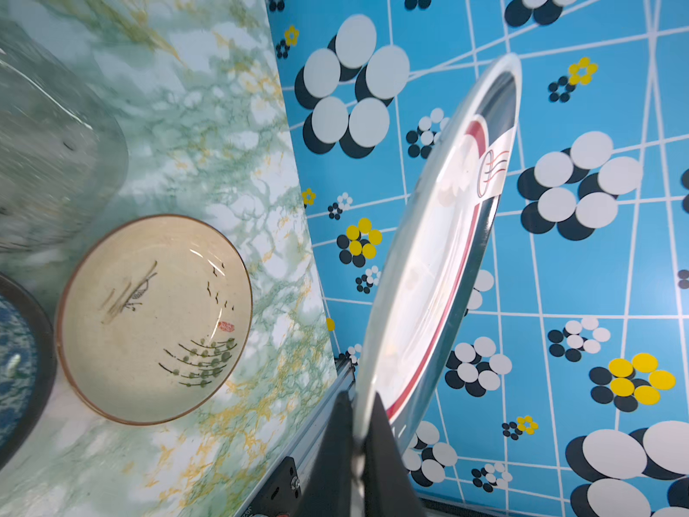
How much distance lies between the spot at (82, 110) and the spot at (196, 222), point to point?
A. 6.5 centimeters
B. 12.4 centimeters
B
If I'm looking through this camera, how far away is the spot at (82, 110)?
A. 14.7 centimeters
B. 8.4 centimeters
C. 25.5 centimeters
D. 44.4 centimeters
C
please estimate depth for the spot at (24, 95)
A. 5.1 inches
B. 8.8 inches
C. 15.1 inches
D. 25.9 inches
B
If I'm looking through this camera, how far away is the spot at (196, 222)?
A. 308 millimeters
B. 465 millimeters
A
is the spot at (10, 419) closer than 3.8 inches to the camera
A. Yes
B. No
B
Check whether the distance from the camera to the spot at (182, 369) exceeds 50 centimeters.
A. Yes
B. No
B
